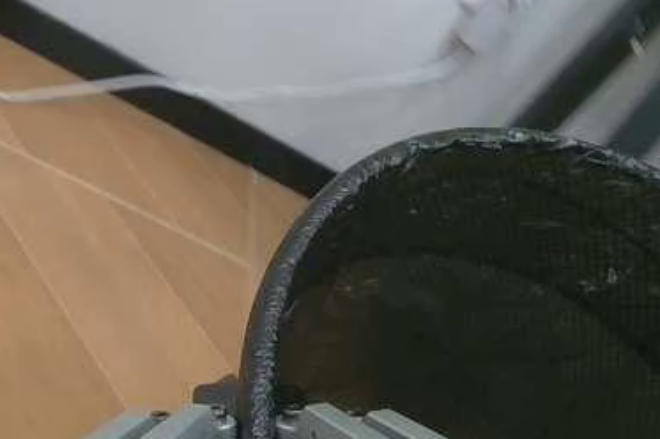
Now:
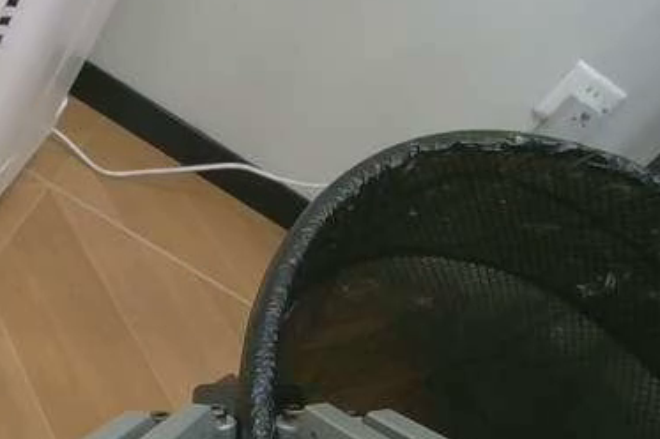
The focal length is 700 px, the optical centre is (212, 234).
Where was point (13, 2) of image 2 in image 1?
out of view
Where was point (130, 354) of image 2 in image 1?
[32, 289]
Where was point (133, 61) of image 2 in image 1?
out of view
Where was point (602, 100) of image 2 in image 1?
out of view
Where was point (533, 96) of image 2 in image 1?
out of view
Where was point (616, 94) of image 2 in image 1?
out of view
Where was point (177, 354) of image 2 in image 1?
[87, 285]
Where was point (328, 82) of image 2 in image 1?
out of view
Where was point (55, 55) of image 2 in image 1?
out of view
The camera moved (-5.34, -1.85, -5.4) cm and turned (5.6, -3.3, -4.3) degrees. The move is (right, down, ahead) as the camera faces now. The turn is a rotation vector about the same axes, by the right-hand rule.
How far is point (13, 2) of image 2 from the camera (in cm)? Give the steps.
In image 1: out of view, so can't triangulate
Depth by eye ≈ 44.1 cm
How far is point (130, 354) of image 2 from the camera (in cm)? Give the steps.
In image 1: (32, 289)
Lens distortion: small
Without the rotation = (32, 289) rotated by (-5.6, 3.3, 4.3) degrees = (66, 345)
Parallax in x = 66 − 130 = -64 px
Pixels from centre = 66 − 212 = -146 px
Depth = (focal length × move right − pixels from centre × move ahead) / parallax = (700 × (-5.34) − (-146) × (-5.4)) / (-64) = (-3738 − 788.4) / (-64) = -4526.4 / (-64) = 70.7 cm
